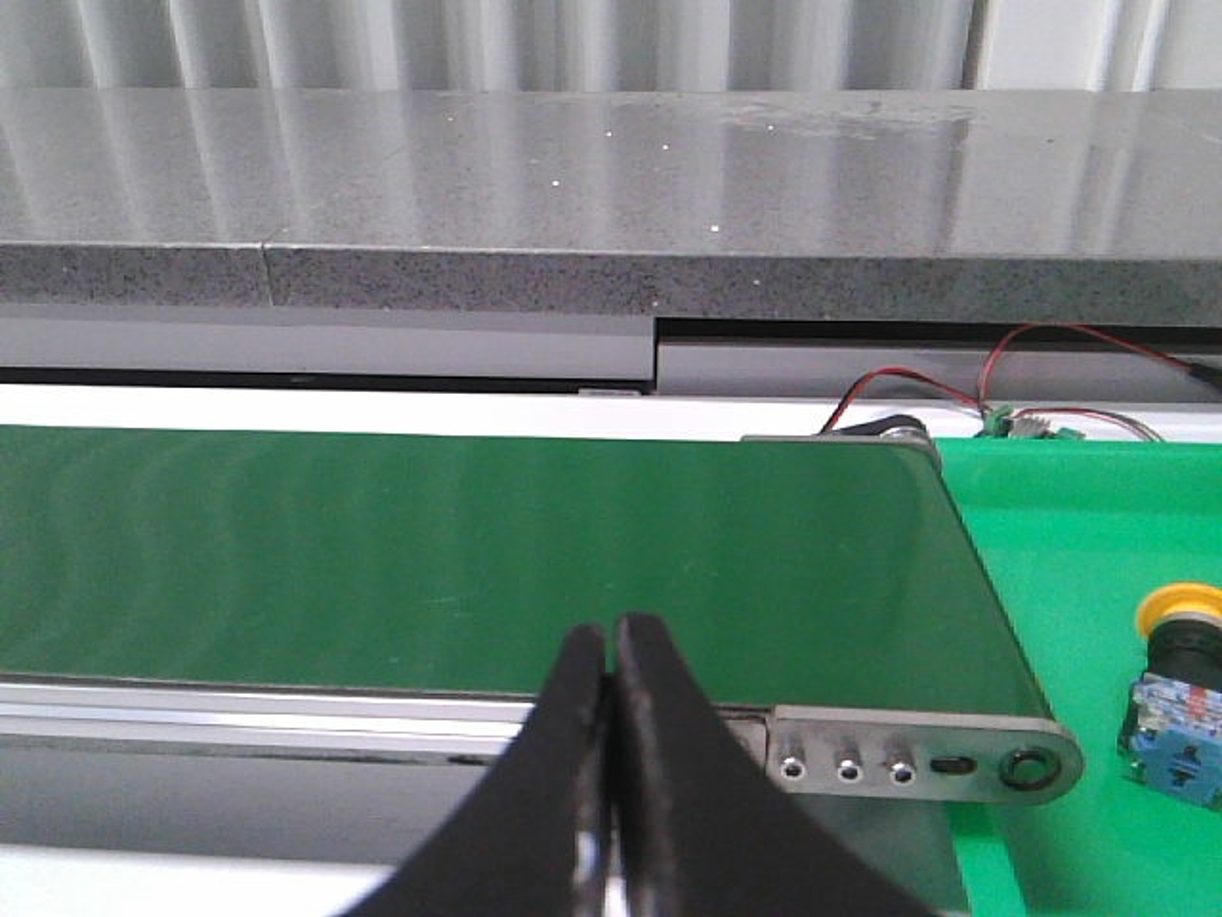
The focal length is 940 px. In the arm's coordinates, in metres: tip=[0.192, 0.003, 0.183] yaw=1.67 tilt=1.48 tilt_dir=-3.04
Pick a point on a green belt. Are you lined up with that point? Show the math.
Green belt: at (478, 554)
Spot straight below the gripper: below the picture
Gap right in the picture ≈ -0.049 m
Gap up in the picture ≈ 0.179 m
Picture right, in the arm's axes = (cos(yaw), sin(yaw)) = (cos(1.67), sin(1.67)) = (-0.099, 0.995)
Picture up, in the arm's axes = (-sin(yaw), cos(yaw)) = (-0.995, -0.099)
Move = gap right · picture right + gap up · picture up = -0.049 · (-0.099, 0.995) + 0.179 · (-0.995, -0.099) = (-0.173, -0.066) m
Target = tip + move = (0.192, 0.003) + (-0.173, -0.066) = (0.019, -0.063) m
Length of the move = √((-0.173)² + (-0.066)²) = 0.185 m
Lined up (within 0.02 m)? 0.185 ≥ 0.02, so no
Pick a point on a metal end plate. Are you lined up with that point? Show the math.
Metal end plate: at (917, 755)
Spot straight below the gripper: below the picture
Gap right in the picture ≈ 0.077 m
Gap up in the picture ≈ 0.100 m
Picture right, in the arm's axes = (cos(yaw), sin(yaw)) = (cos(1.67), sin(1.67)) = (-0.099, 0.995)
Picture up, in the arm's axes = (-sin(yaw), cos(yaw)) = (-0.995, -0.099)
Move = gap right · picture right + gap up · picture up = 0.077 · (-0.099, 0.995) + 0.100 · (-0.995, -0.099) = (-0.107, 0.067) m
Target = tip + move = (0.192, 0.003) + (-0.107, 0.067) = (0.085, 0.070) m
Length of the move = √((-0.107)² + 0.067²) = 0.126 m
Lined up (within 0.02 m)? 0.126 ≥ 0.02, so no
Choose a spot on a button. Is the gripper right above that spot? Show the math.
Button: at (1177, 692)
Spot straight below the gripper: below the picture
Gap right in the picture ≈ 0.181 m
Gap up in the picture ≈ 0.153 m
Picture right, in the arm's axes = (cos(yaw), sin(yaw)) = (cos(1.67), sin(1.67)) = (-0.099, 0.995)
Picture up, in the arm's axes = (-sin(yaw), cos(yaw)) = (-0.995, -0.099)
Move = gap right · picture right + gap up · picture up = 0.181 · (-0.099, 0.995) + 0.153 · (-0.995, -0.099) = (-0.170, 0.165) m
Target = tip + move = (0.192, 0.003) + (-0.170, 0.165) = (0.022, 0.168) m
Length of the move = √((-0.170)² + 0.165²) = 0.237 m
Lined up (within 0.02 m)? 0.237 ≥ 0.02, so no
